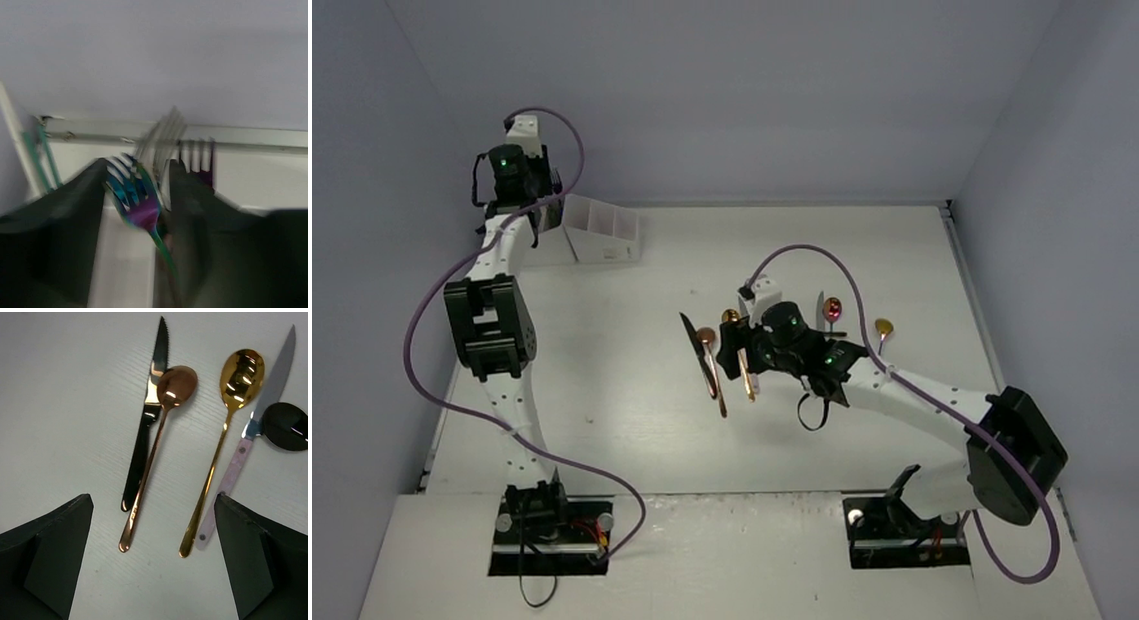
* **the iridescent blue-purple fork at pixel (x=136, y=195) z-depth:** 16.2 cm
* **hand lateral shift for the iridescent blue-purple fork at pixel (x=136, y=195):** left by 0.1 cm
